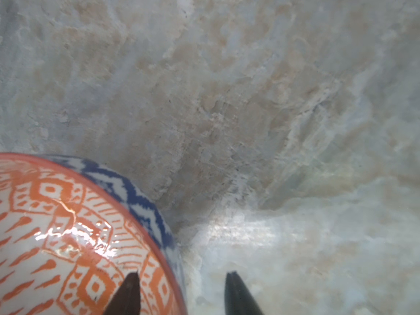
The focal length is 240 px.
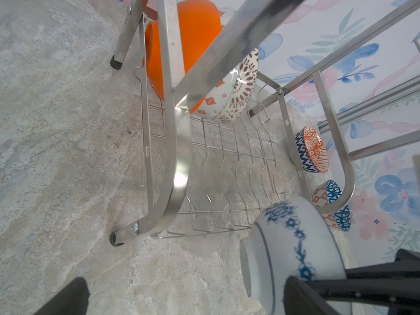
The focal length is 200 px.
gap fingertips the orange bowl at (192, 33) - 20 cm
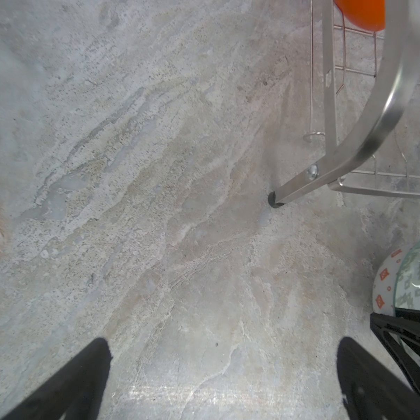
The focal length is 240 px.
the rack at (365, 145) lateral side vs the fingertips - Right
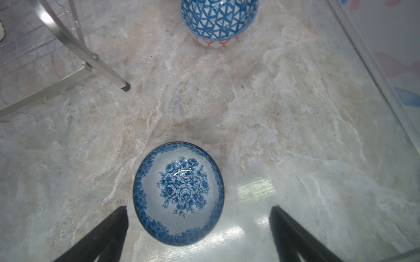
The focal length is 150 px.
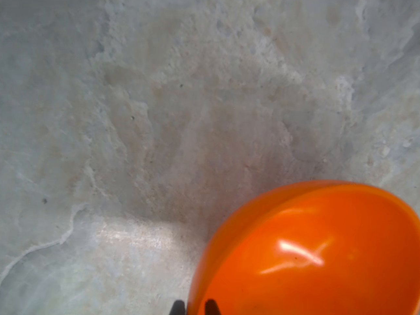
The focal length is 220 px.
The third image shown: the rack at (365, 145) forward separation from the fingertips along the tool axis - 6 cm
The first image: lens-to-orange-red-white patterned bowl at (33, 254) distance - 13 cm
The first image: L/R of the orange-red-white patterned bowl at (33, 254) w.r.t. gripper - Left
